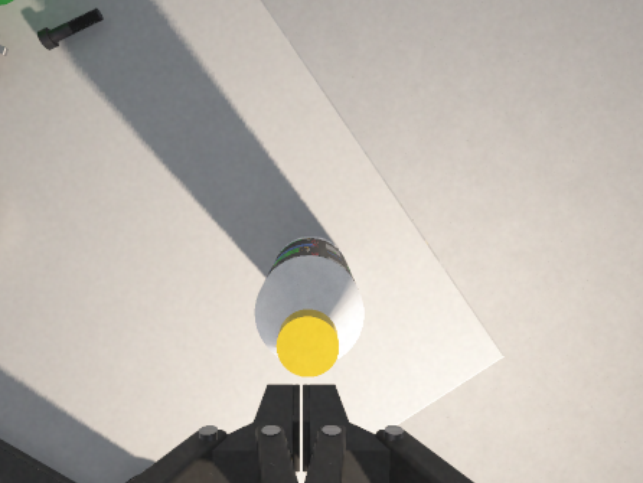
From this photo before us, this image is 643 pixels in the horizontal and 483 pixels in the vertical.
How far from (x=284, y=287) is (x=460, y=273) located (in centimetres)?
112.8

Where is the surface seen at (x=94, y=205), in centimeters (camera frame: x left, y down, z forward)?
(19.8, -3.1, 39.2)

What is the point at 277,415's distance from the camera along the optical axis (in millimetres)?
123

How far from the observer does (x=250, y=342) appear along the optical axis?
1.342ft

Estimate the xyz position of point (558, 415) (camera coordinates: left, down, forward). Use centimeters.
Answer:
(-68.8, 50.8, 135.9)

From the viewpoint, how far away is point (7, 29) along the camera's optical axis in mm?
373

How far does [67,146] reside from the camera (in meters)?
0.386

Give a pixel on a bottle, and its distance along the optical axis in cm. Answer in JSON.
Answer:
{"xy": [309, 291], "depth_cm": 24.6}

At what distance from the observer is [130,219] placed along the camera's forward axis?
394mm

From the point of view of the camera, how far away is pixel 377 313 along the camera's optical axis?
0.408 m

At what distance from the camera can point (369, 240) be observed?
400 mm

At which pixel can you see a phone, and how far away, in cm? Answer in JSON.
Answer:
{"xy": [5, 480], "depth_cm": 41.2}

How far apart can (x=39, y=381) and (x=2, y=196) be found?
0.170 meters

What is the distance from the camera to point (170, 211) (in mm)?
394

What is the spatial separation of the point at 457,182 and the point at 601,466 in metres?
0.946

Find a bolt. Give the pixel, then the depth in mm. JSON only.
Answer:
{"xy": [68, 29], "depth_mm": 363}
